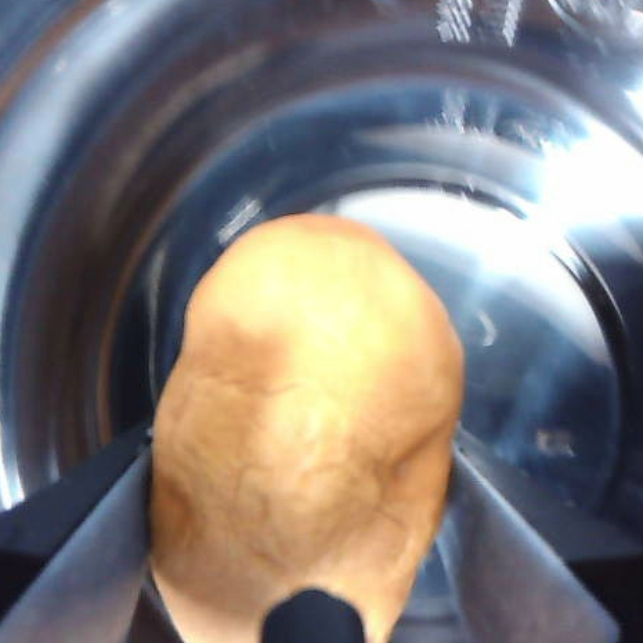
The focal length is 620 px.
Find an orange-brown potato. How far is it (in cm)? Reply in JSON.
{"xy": [309, 409], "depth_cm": 8.5}
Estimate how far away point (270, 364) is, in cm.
8.9
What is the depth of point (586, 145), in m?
0.152
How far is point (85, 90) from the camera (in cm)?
13.8
